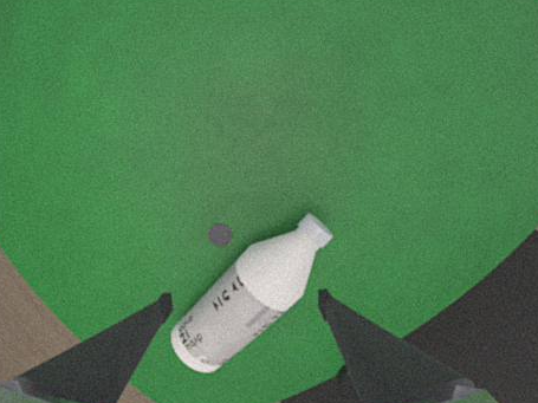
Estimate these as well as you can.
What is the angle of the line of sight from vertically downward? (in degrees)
16 deg
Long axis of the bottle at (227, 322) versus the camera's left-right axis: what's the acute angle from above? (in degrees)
49 deg
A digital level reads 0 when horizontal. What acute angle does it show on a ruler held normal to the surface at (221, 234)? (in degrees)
90 deg
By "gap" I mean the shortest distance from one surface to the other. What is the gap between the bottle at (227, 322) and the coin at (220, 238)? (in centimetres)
2.1 cm
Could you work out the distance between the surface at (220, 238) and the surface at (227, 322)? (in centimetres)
8.5 cm
